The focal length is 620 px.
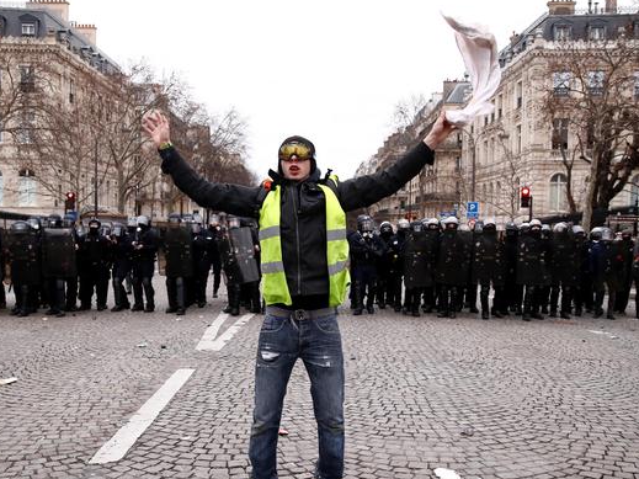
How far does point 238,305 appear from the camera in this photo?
12580 mm

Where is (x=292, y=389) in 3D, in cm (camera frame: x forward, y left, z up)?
(618, 27, -149)

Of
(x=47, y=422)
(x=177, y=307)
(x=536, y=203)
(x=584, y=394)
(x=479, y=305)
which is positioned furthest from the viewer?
(x=536, y=203)

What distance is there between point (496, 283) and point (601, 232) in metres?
3.05

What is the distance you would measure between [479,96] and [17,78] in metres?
56.0

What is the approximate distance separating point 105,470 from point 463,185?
43.0 metres

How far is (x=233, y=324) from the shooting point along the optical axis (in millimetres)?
10962

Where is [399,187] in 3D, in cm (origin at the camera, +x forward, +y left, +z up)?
(375, -48, 31)

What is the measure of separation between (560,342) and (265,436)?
7600 millimetres

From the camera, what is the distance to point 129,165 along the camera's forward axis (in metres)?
55.9

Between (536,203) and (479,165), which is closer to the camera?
(536,203)

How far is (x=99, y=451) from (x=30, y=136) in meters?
35.2

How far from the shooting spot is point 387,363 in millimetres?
7693

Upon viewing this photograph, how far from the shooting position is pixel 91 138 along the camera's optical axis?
40.6 metres

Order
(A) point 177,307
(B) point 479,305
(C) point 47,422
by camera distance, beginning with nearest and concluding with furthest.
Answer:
(C) point 47,422 < (A) point 177,307 < (B) point 479,305

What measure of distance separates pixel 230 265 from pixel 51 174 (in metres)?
40.4

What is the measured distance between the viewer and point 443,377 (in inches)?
277

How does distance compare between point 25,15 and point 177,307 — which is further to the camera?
point 25,15

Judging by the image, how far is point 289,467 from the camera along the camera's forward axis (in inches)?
164

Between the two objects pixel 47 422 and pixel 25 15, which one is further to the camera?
pixel 25 15

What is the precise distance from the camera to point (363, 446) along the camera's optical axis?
15.1 ft

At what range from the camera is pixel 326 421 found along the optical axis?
354cm

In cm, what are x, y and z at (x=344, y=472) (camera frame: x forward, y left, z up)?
(399, -16, -150)
